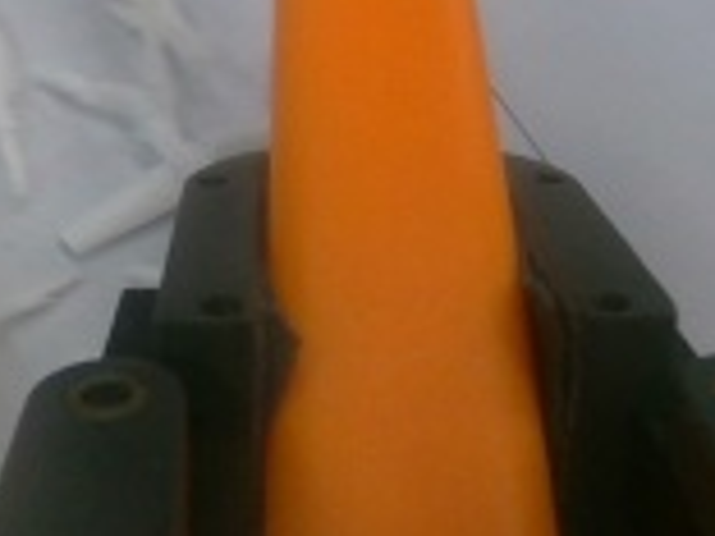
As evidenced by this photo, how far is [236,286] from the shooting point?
8.1cm

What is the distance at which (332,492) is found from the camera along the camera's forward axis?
0.252ft

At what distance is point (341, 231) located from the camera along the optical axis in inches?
3.35

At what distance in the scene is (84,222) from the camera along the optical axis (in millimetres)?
157

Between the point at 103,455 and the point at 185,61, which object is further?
the point at 185,61

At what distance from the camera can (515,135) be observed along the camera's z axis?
0.182m

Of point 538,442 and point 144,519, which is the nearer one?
point 144,519

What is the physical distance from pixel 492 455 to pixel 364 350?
0.013m

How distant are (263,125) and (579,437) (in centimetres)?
10.6

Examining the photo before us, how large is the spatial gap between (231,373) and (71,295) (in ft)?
0.267

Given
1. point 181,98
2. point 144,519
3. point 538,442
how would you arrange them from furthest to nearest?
point 181,98, point 538,442, point 144,519

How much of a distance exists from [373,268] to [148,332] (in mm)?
20

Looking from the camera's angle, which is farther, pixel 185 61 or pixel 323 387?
pixel 185 61

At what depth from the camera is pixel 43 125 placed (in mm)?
164

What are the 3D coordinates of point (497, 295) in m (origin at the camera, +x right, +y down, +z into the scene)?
(0.011, 0.002, 0.084)

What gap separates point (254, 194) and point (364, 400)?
0.028m

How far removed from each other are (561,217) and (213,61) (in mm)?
100

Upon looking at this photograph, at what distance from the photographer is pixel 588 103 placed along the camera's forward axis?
18.9 centimetres

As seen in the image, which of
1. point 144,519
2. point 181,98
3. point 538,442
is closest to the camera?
point 144,519

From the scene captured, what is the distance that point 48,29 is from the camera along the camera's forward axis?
17.3cm

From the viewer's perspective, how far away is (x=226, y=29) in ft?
0.593

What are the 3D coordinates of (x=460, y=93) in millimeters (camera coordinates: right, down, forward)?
(9, -16, 89)

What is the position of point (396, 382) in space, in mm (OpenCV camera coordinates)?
(3, 9, 80)
